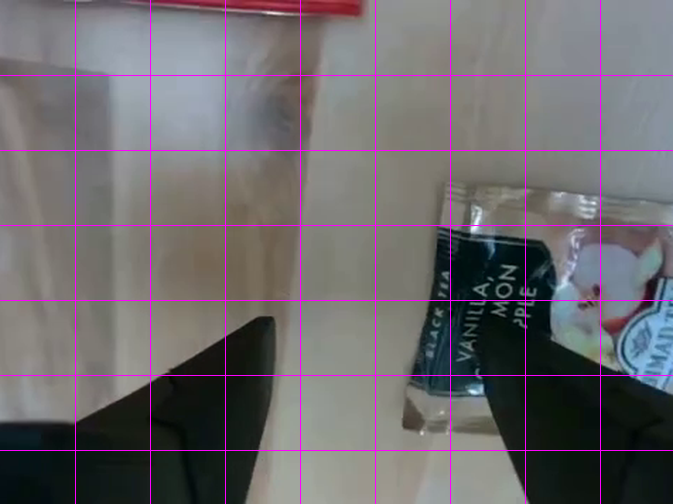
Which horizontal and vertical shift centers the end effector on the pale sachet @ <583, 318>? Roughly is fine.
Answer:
5 cm to the right and 0 cm up
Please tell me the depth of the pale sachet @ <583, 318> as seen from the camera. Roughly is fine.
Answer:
12 cm
